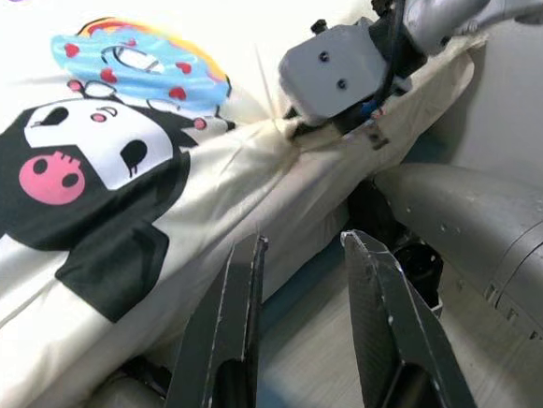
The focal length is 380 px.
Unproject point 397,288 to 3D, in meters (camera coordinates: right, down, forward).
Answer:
(0.027, 0.018, 0.080)

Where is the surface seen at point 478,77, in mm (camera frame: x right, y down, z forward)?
(298, -183, 546)

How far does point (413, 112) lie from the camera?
43.3cm

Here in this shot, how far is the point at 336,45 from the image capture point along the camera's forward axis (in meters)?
0.225

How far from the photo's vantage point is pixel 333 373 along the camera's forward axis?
0.648 metres

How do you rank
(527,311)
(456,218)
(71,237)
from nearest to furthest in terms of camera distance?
(71,237), (527,311), (456,218)

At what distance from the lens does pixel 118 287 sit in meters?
0.230

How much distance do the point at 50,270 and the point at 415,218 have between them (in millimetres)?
323

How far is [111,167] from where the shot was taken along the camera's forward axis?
260 millimetres

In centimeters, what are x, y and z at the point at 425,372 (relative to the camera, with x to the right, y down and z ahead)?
(2.7, 2.9, 6.5)

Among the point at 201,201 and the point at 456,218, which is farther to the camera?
the point at 456,218

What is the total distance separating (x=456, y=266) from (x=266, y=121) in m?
0.222

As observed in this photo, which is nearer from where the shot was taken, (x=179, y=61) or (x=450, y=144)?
(x=179, y=61)

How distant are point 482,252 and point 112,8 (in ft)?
1.265

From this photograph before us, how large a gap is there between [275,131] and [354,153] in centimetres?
10.5

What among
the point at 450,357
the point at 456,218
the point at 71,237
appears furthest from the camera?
the point at 456,218

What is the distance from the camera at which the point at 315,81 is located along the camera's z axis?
22.2cm

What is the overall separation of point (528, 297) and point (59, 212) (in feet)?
1.114

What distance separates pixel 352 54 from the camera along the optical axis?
0.227 metres

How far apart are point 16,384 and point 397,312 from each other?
8.46 inches

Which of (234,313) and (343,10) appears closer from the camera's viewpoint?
(234,313)

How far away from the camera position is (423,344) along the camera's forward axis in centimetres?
6.9

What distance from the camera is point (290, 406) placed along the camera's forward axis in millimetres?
613
